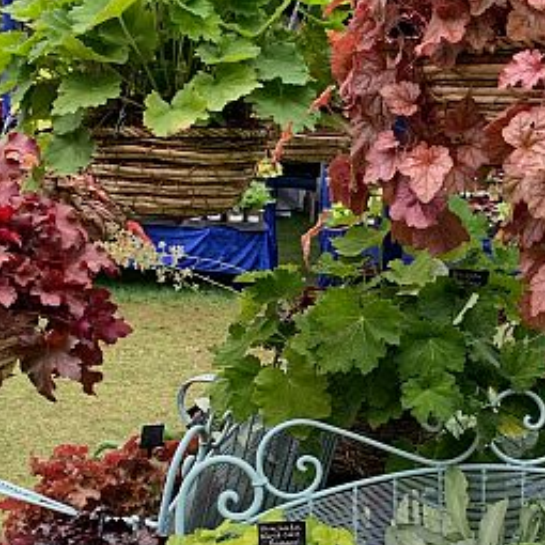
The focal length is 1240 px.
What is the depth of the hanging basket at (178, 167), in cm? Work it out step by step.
Edge pixels: (89, 160), (267, 156)
Physical size ≈ 31.8 cm
Size in the image = √((267 − 89)² + (160 − 156)²) = 178 px
Depth = focal length × physical size / size in the image = 1240 × 31.8 / 178 = 221.5 cm
